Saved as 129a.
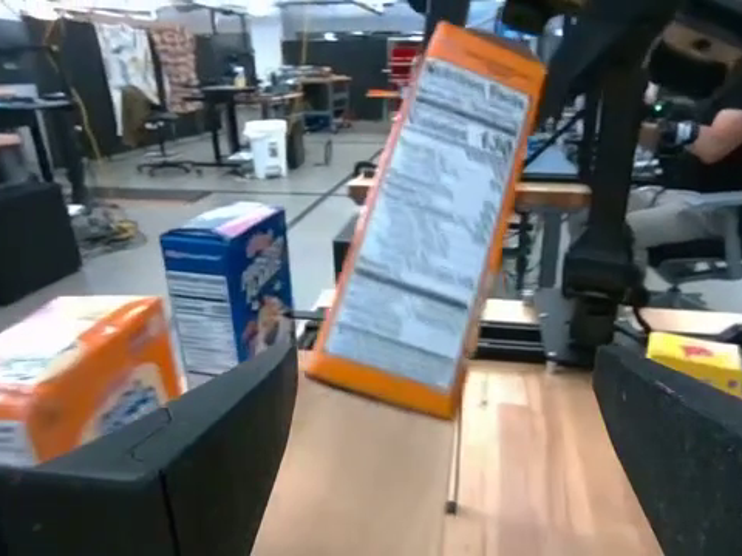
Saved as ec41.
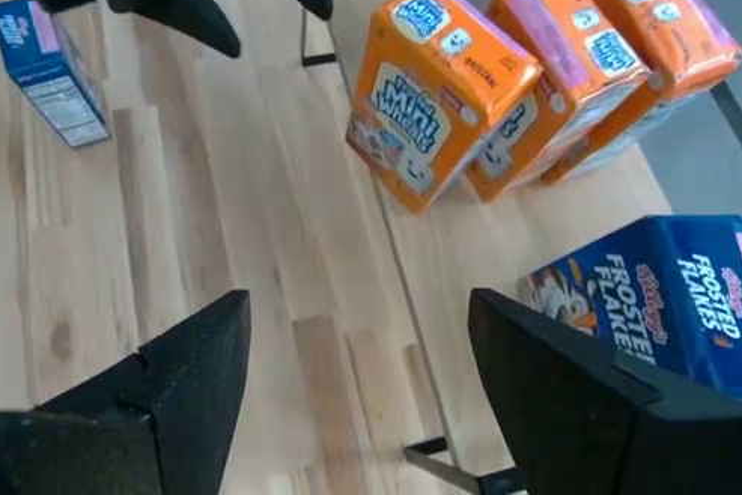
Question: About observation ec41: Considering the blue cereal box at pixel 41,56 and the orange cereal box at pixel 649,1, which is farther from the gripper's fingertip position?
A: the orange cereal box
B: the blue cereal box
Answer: B

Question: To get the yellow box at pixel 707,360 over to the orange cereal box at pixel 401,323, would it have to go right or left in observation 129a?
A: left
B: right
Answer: A

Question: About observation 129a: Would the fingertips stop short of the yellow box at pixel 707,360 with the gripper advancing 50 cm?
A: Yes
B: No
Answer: B

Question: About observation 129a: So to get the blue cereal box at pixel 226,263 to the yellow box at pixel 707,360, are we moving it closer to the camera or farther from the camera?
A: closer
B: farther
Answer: B

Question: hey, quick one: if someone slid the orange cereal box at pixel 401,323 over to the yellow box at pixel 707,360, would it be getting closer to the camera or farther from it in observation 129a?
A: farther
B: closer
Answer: A

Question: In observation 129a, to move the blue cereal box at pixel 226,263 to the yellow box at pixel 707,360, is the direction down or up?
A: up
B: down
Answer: B

